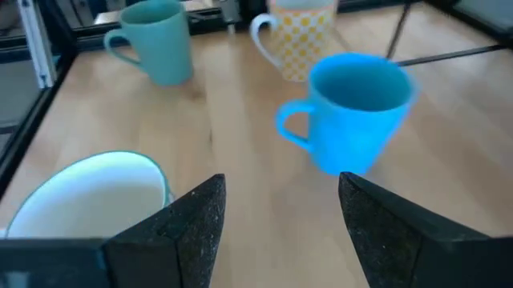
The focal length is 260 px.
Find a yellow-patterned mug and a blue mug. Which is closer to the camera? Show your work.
Yellow-patterned mug: at (300, 25), depth ≈ 31.3 cm
Blue mug: at (346, 97), depth ≈ 27.4 cm
Compare the depths: 27.4 < 31.3
Answer: blue mug
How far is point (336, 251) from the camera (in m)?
0.222
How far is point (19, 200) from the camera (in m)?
0.278
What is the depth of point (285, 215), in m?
0.246
